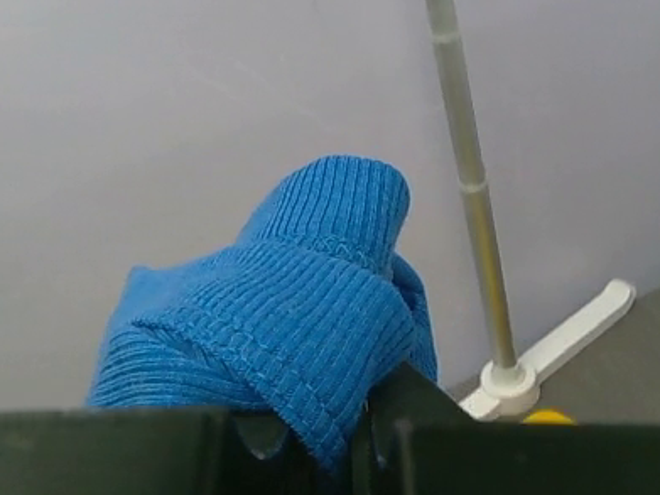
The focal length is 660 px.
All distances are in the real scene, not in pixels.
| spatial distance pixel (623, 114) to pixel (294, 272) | 66.2 cm |
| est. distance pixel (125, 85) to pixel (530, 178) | 39.4 cm |
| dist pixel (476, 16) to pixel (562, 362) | 36.3 cm |
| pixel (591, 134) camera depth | 66.1 cm |
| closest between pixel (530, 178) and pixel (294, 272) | Pixel (294, 272) |
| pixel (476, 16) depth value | 57.2 cm |
